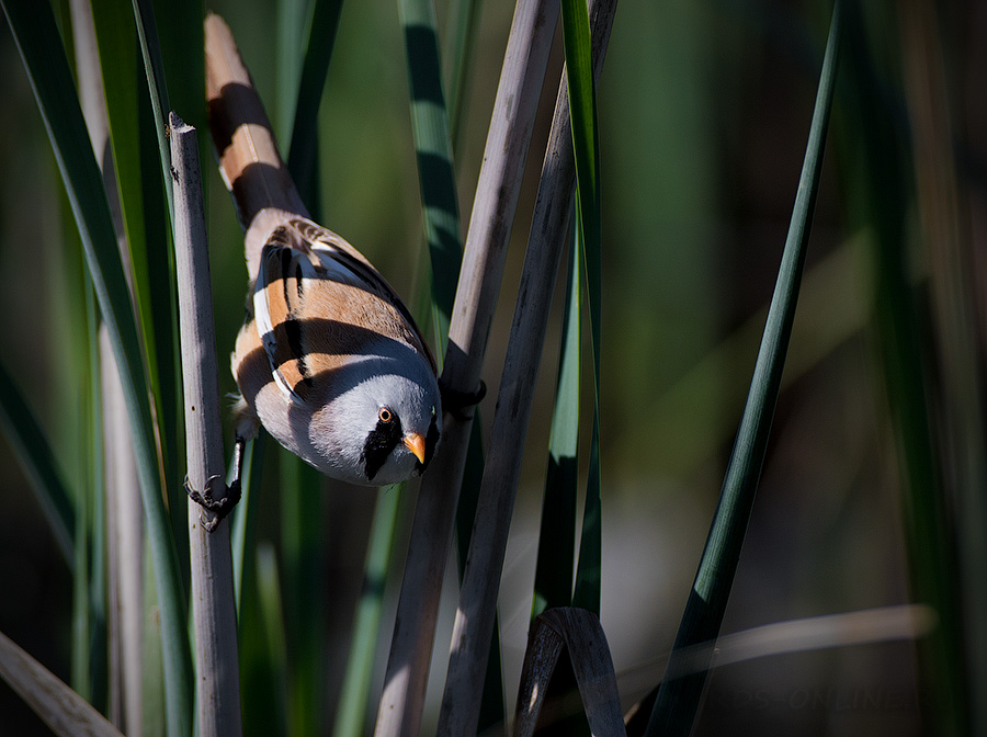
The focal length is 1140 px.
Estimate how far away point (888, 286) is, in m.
0.23
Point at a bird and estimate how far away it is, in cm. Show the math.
Pixel: (314, 316)
Endpoints: (208, 18), (375, 483)
Span in pixels = √((375 − 208)² + (483 − 18)²) = 494 px
Actual span ≈ 14.0 cm
Distance from the camera = focal length × actual span ÷ span in pixels = 1140 × 14.0 ÷ 494 = 32.3 cm
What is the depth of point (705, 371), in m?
0.40
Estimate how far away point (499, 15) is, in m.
0.45
